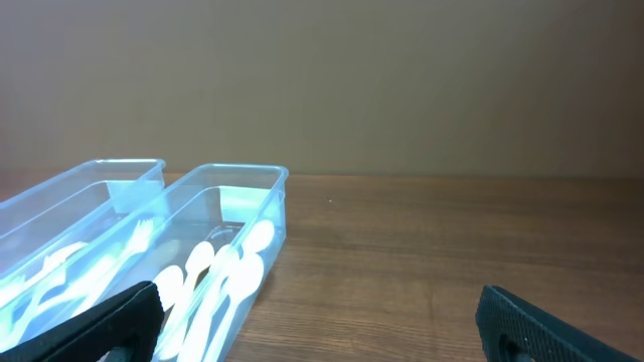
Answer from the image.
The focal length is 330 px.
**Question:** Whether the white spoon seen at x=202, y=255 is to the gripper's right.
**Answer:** no

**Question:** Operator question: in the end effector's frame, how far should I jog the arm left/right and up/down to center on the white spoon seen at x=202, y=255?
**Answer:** left: 5.7 inches and down: 7.1 inches

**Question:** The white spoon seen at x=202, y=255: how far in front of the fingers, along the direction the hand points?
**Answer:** 9.9 inches

